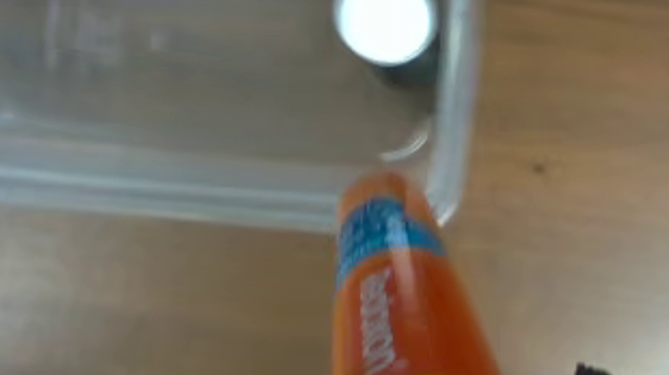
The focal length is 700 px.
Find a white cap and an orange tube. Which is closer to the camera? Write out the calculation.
White cap: pixel (387, 9), depth ≈ 23.0 cm
Orange tube: pixel (411, 352), depth ≈ 9.3 cm
Depths: 9.3 < 23.0
Closer: orange tube
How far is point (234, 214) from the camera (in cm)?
36.6
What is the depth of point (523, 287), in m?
0.357
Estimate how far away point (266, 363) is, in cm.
37.6
